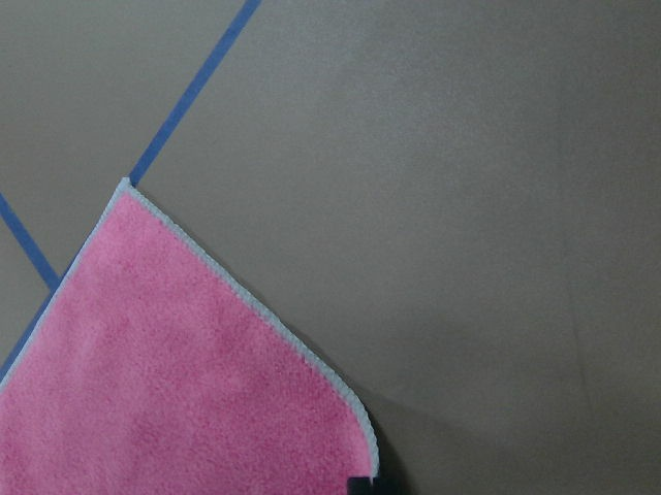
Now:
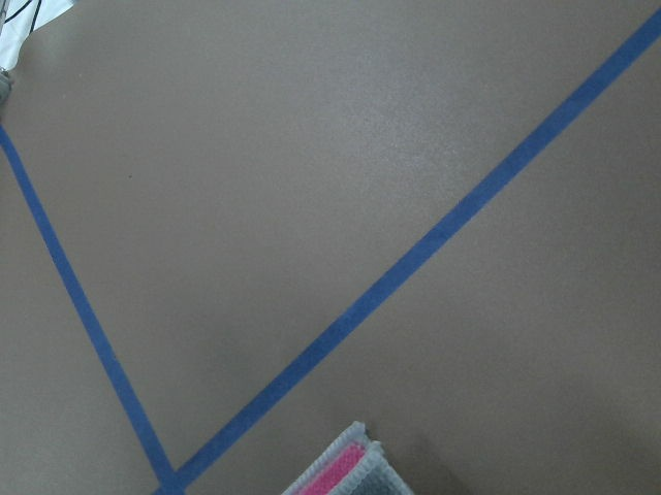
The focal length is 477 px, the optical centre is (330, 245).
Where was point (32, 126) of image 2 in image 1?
out of view
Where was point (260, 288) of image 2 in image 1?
[110, 121]
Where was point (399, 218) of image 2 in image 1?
[205, 32]
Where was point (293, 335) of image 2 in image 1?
[136, 149]
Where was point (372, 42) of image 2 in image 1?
out of view
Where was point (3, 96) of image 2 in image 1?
out of view
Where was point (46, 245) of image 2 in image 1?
out of view
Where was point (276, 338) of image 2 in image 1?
[123, 156]
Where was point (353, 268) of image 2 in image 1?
[174, 83]
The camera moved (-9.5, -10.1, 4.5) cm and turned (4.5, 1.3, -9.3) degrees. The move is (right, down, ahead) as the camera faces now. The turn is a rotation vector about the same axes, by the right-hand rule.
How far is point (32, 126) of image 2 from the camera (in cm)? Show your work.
Same point in image 1: out of view, so can't triangulate
Depth by eye ~ 39.3 cm
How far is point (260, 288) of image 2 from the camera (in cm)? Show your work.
Same point in image 1: (110, 121)
Lens distortion: small
Without the rotation = (110, 121) rotated by (-4.5, -1.3, 9.3) degrees = (121, 125)
Parallax in y = 125 - 288 = -163 px
Pixels from centre = 125 - 245 = -120 px
Depth = (focal length * move down - pixels from centre * move ahead) / parallax = (477 * (-10.1) - (-120) * 4.5) / (-163) = (-4817.7 - (-540)) / (-163) = -4277.7 / (-163) = 26.2 cm
